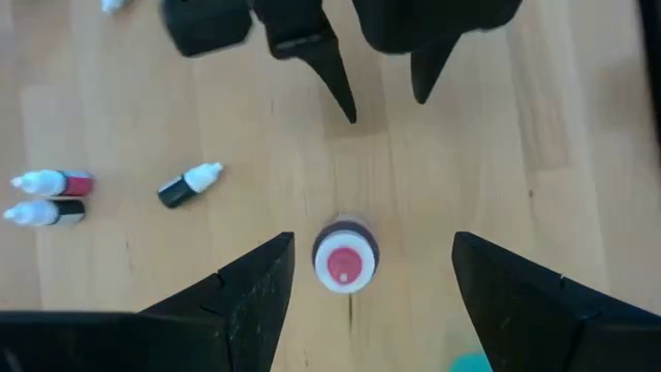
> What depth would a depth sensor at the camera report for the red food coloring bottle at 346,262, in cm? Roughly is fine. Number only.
15
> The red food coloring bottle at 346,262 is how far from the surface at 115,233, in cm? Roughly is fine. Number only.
20
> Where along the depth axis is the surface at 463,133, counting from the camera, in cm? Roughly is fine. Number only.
24
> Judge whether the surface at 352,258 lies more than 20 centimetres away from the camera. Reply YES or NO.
NO
